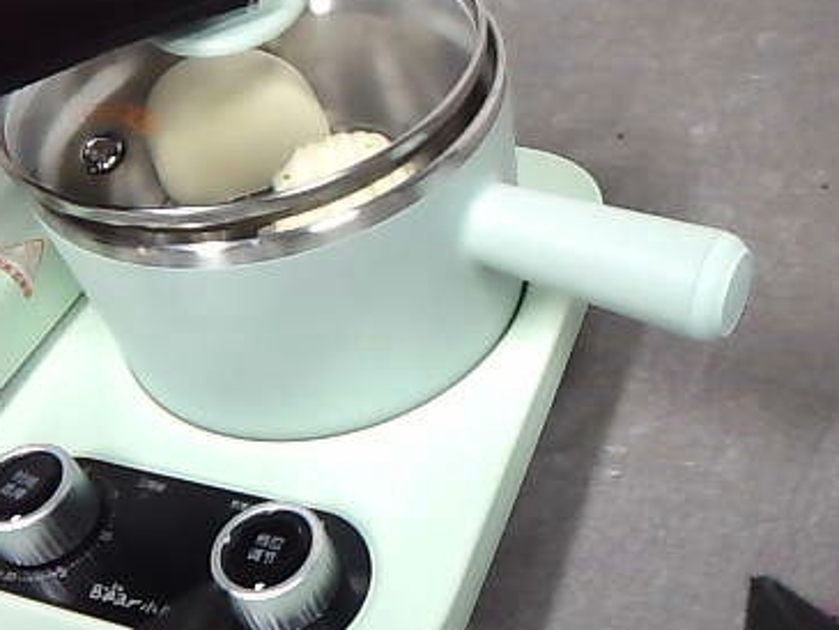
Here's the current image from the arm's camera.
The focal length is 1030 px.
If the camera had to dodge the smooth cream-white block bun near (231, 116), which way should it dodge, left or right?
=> right
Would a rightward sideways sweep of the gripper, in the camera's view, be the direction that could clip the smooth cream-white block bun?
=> no
